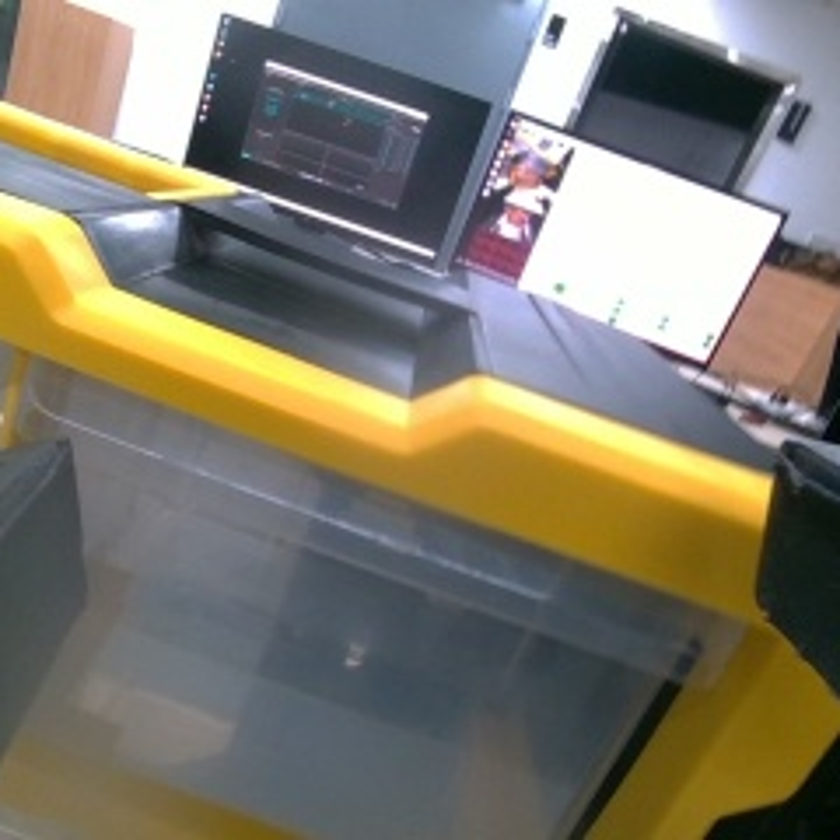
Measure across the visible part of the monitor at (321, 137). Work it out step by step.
True size: about 56.8 cm
Endpoints: (199, 96), (464, 186)
Size in pixels = sqrt((464 - 199)^2 + (186 - 96)^2) = 280 px
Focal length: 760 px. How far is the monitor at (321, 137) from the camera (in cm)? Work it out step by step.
Depth = focal length * true size / size in pixels = 760 * 56.8 / 280 = 154.2 cm
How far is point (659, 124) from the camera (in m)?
3.405
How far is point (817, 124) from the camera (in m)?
3.370
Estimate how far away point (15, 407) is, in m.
0.114
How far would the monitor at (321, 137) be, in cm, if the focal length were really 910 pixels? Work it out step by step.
Depth = focal length * true size / size in pixels = 910 * 56.8 / 280 = 184.6 cm
